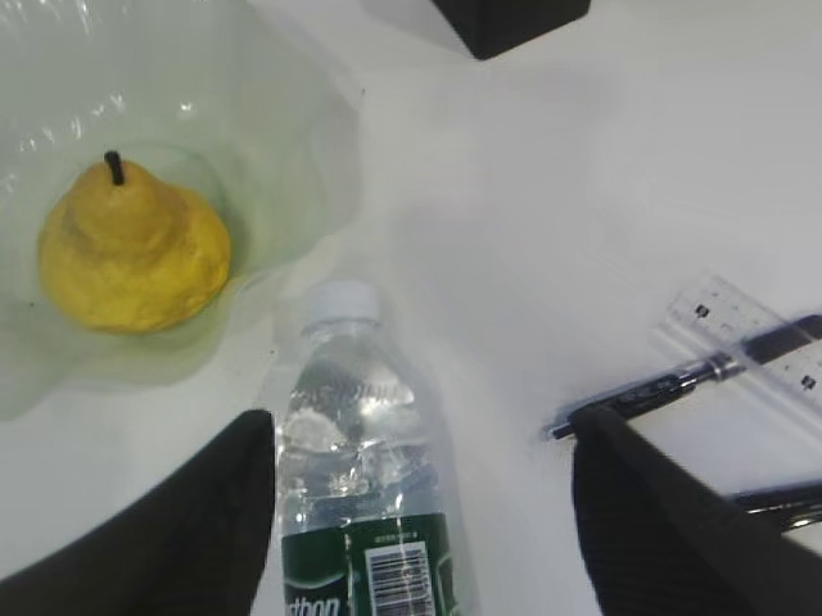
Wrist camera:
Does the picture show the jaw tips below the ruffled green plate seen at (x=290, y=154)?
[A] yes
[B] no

[A] yes

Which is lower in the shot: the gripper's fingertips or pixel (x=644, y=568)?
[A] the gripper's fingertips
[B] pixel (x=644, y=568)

[B] pixel (x=644, y=568)

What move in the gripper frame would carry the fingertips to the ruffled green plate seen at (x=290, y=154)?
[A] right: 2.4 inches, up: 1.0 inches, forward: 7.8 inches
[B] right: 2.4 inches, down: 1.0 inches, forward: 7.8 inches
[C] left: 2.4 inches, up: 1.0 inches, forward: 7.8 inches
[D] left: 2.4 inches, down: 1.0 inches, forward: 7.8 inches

[C] left: 2.4 inches, up: 1.0 inches, forward: 7.8 inches

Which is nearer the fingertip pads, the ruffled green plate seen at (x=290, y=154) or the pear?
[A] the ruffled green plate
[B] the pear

[B] the pear

